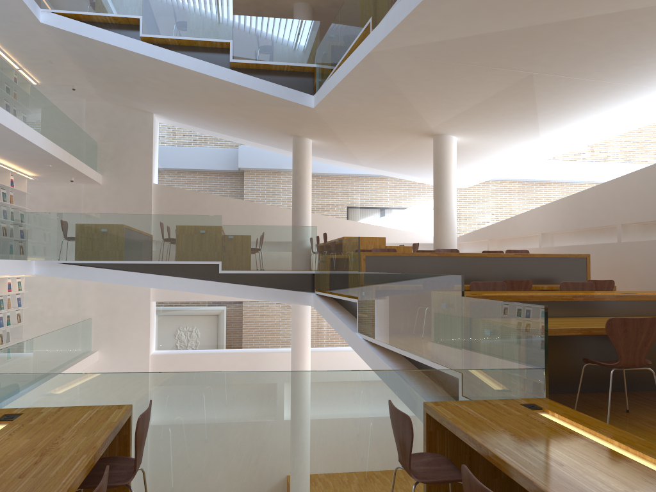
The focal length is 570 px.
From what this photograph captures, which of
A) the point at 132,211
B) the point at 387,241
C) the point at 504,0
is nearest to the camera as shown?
the point at 504,0

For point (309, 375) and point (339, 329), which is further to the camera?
point (339, 329)

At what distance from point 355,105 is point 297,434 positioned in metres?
6.91

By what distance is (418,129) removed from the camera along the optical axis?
33.9ft

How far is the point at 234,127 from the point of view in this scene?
1301 cm

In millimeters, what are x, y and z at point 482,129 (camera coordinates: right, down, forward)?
(2658, -2006, 9802)

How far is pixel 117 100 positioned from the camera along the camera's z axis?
13145 mm

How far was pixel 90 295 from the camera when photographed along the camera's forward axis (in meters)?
13.2

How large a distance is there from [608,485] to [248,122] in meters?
11.1

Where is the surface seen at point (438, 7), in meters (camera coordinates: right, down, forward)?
(1.03, -2.23, 5.31)

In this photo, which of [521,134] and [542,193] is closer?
[521,134]

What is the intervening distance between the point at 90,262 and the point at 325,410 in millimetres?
7036

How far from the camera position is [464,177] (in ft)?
45.9

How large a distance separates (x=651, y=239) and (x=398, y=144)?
5.25m

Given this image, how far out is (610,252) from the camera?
27.8 feet

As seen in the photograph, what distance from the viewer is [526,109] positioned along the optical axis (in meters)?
8.37

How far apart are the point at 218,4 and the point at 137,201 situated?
18.3 ft

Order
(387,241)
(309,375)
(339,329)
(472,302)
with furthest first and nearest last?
(387,241)
(339,329)
(472,302)
(309,375)

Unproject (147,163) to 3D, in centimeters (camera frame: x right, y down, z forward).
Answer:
(-432, -198, 1356)

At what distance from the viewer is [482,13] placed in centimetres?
541

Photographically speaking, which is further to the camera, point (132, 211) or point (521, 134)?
point (132, 211)

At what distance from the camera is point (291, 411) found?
326cm

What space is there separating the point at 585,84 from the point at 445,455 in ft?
18.8
